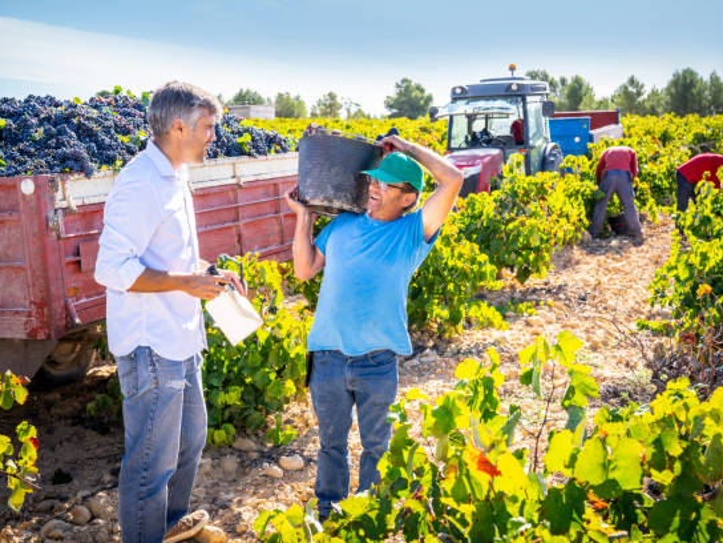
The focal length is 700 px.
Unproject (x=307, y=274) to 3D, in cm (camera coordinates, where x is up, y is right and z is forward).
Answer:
(-1, -23, 302)

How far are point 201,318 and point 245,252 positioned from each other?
2.47 metres

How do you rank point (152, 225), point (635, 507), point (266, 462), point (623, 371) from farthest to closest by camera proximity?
point (623, 371)
point (266, 462)
point (152, 225)
point (635, 507)

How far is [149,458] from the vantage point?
2.52 m

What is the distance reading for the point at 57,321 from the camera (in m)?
3.70

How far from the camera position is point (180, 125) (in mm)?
2515

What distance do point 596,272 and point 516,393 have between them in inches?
173

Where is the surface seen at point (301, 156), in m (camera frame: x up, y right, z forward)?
(0.51, -0.27, 3.09)

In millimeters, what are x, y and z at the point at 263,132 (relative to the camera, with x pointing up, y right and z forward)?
(1221, -859, 6133)

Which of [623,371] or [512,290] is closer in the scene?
[623,371]

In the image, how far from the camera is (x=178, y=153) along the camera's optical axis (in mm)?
2576

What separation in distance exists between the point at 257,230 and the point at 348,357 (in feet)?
9.32

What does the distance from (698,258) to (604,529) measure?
3.43 meters

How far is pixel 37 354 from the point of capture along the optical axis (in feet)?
12.8

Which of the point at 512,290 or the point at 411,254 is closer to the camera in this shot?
the point at 411,254

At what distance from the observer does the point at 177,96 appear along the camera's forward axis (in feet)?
8.11

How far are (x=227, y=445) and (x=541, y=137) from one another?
30.0 feet

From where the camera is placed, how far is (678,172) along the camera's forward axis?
8.52 m

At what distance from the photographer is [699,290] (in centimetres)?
406

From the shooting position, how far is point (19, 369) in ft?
12.7

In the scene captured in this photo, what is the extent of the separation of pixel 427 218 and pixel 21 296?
2.28m

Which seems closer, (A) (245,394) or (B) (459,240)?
(A) (245,394)

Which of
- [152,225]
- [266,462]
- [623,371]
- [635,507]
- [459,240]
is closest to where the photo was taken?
[635,507]
